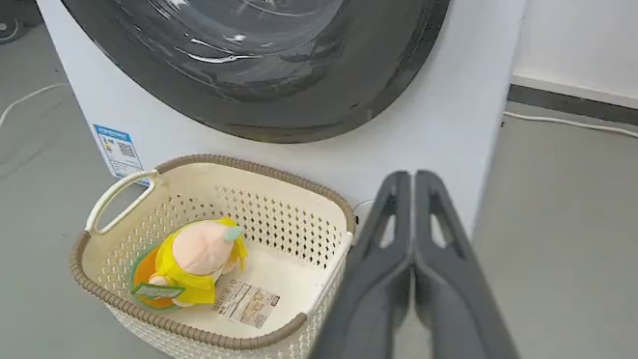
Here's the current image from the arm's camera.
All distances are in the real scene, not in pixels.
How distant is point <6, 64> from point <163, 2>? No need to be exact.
Around 91 centimeters.

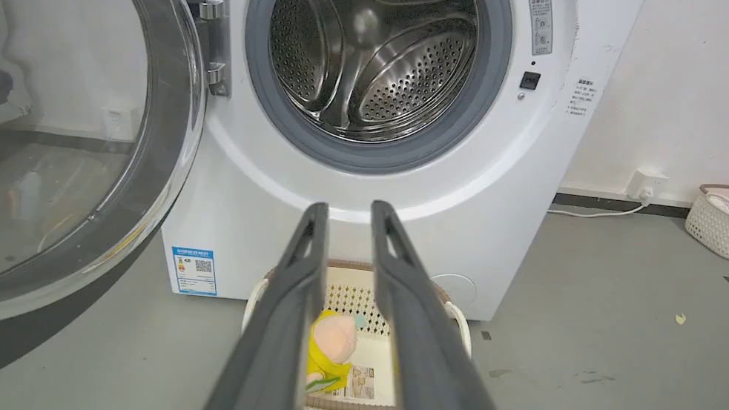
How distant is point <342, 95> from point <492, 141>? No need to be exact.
Around 43 centimeters.

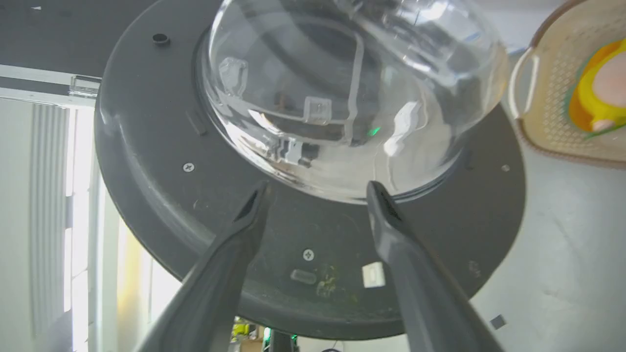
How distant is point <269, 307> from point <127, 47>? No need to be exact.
Around 29 centimeters.

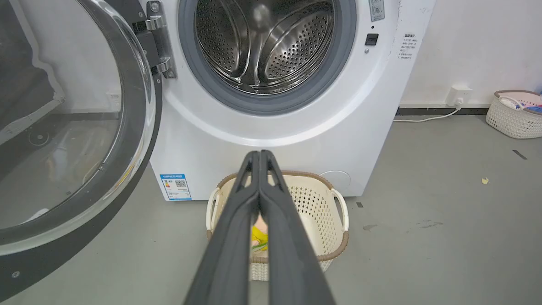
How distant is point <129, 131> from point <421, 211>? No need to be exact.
Around 81 centimeters.

